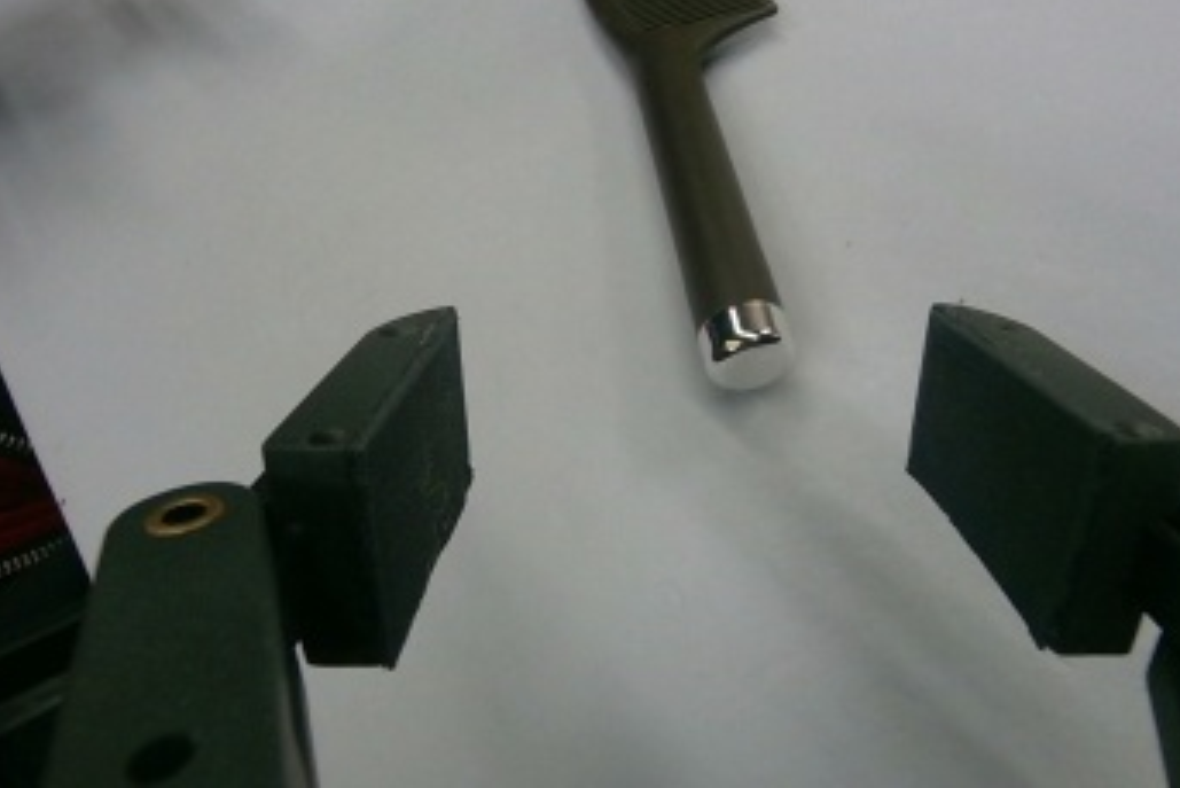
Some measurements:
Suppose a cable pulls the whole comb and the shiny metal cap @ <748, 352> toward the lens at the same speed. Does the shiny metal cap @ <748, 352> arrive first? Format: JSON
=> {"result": "yes"}
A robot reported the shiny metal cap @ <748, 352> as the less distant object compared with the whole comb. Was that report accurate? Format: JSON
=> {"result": "yes"}
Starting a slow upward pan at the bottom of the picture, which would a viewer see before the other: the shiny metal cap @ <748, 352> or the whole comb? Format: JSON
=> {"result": "the shiny metal cap"}
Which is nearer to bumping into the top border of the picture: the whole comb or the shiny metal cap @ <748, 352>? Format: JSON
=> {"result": "the whole comb"}
